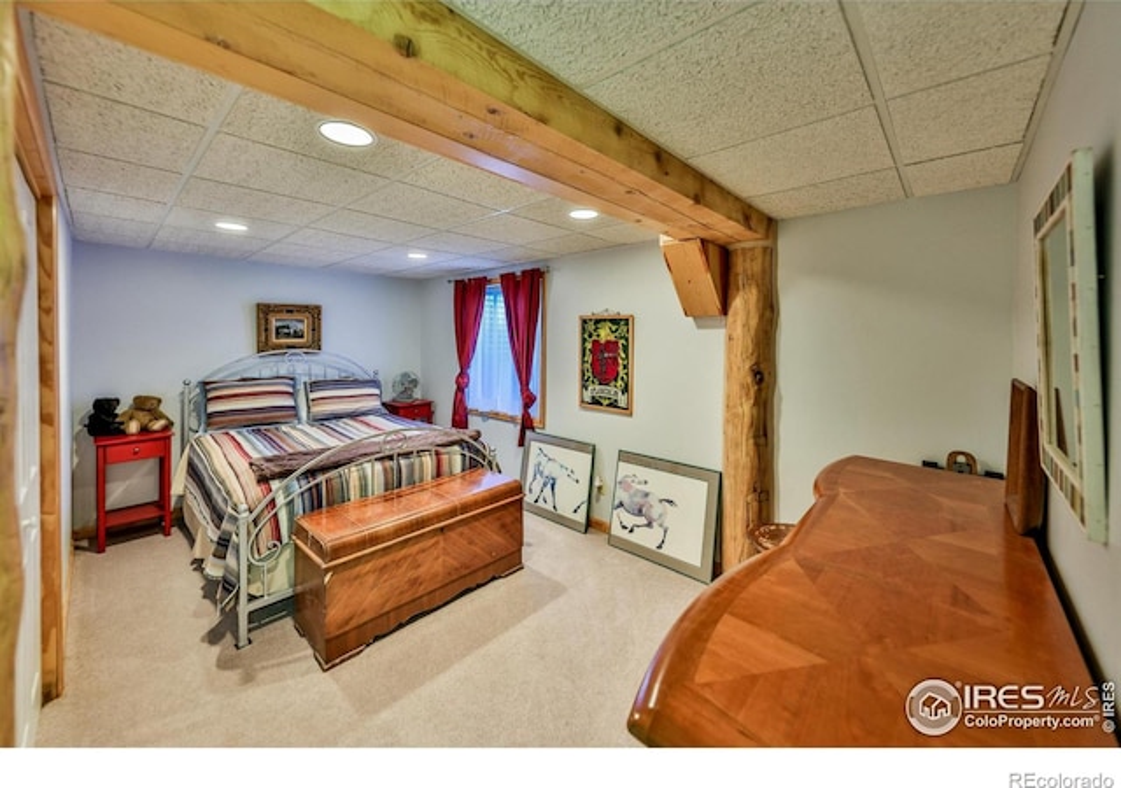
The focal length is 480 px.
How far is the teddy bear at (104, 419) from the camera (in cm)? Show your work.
Opposite edges: (104, 397), (104, 436)
True size ~ 27.9 cm
Size in the image = 436 - 397 = 39 px
Distance = focal length * true size / size in the image = 480 * 27.9 / 39 = 343.4 cm
